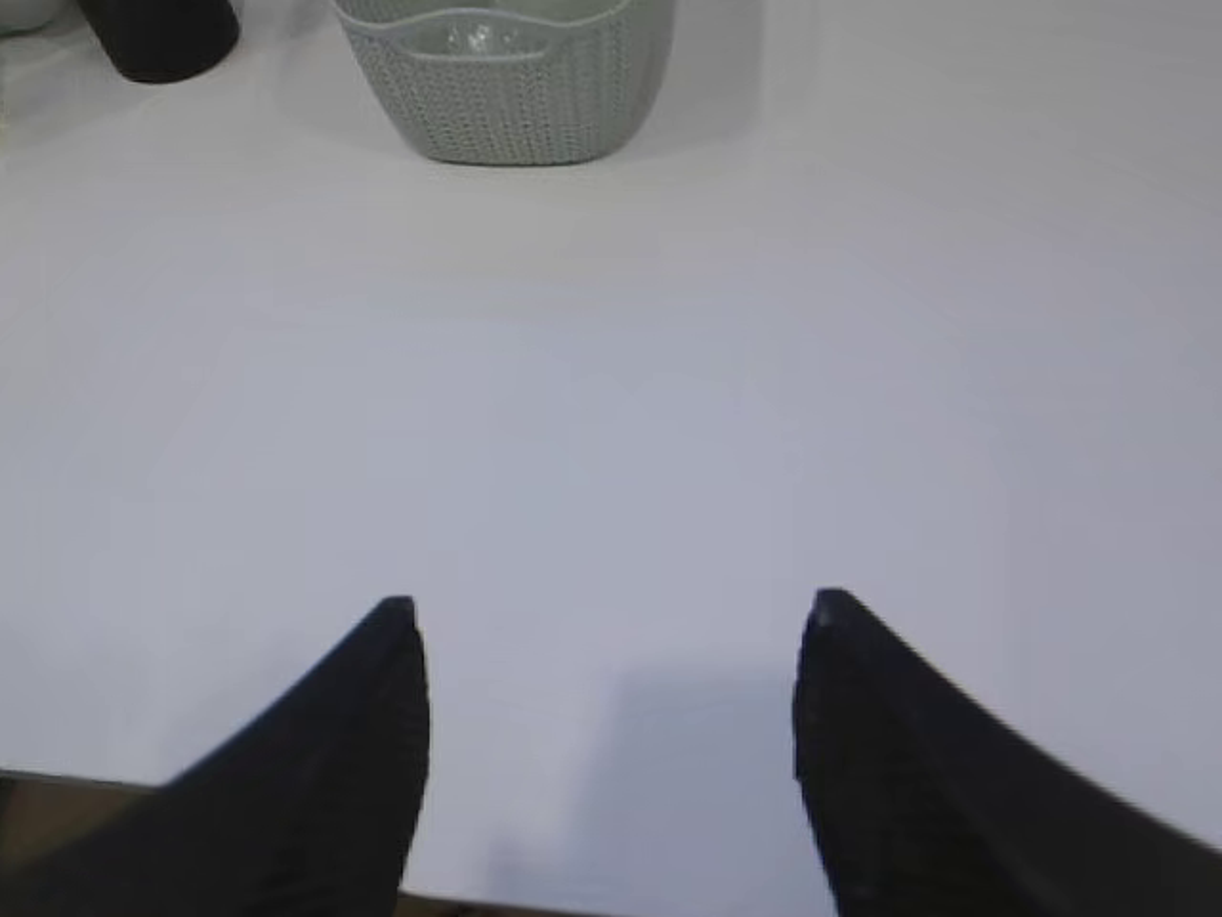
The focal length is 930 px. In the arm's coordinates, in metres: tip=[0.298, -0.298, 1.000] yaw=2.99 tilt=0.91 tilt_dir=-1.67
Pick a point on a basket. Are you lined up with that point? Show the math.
Basket: pixel (506, 86)
Where the gripper would land if it went straight down: (636, 802)
Error right in the picture ≈ -0.052 m
Error up in the picture ≈ 0.315 m
Picture right, in the arm's axes = (cos(yaw), sin(yaw)) = (cos(2.99), sin(2.99)) = (-0.989, 0.151)
Picture up, in the arm's axes = (-sin(yaw), cos(yaw)) = (-0.151, -0.989)
Move = error right × picture right + error up × picture up = -0.052 × (-0.989, 0.151) + 0.315 × (-0.151, -0.989) = (0.004, -0.319) m
Target = tip + move = (0.298, -0.298) + (0.004, -0.319) = (0.302, -0.617) m
Length of the move = √(0.004² + (-0.319)²) = 0.319 m
Lined up (within 0.02 m)? 0.319 ≥ 0.02, so no
